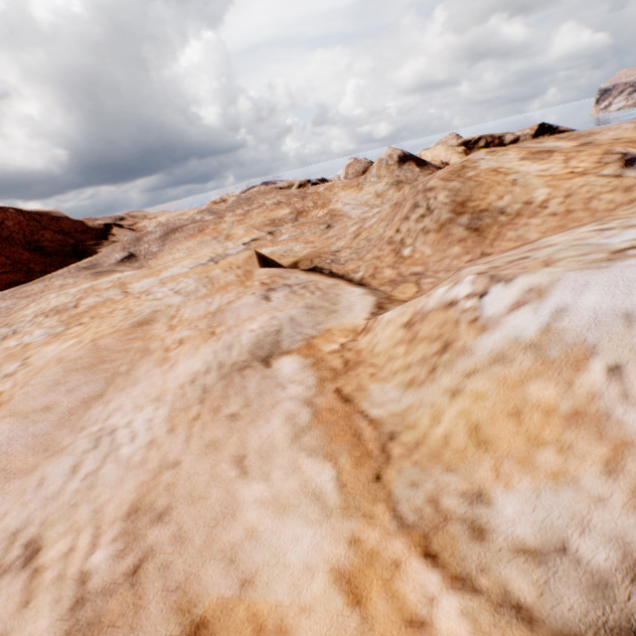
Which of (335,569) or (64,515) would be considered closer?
(335,569)

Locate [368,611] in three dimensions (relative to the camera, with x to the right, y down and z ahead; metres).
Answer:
(0.29, 1.68, 1.82)

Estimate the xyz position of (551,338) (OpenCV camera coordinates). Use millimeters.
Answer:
(1672, 146, 2281)

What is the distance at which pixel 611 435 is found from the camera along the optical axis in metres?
1.91

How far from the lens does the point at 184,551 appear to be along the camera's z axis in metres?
2.24

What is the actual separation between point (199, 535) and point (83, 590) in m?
0.78

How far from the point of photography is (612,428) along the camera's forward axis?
1.92 metres

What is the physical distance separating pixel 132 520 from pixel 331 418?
1.78 metres

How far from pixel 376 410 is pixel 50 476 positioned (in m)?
3.26

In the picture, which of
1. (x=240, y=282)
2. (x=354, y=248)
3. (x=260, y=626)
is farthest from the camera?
(x=354, y=248)

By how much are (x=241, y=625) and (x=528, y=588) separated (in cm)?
164

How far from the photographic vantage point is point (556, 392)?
213 cm

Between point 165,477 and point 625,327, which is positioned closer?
point 625,327

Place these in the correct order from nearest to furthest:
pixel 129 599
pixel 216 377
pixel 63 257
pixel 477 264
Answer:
pixel 129 599, pixel 216 377, pixel 477 264, pixel 63 257

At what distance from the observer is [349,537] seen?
2131mm

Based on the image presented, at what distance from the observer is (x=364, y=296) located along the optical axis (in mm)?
5387

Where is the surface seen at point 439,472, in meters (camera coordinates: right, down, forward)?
(0.87, 1.10, 2.26)

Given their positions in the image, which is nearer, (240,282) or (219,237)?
(240,282)

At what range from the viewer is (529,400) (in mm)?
2193

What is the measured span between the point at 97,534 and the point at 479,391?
125 inches

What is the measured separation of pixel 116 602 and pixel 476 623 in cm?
216

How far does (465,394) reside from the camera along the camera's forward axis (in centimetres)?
245

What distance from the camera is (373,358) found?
367 cm
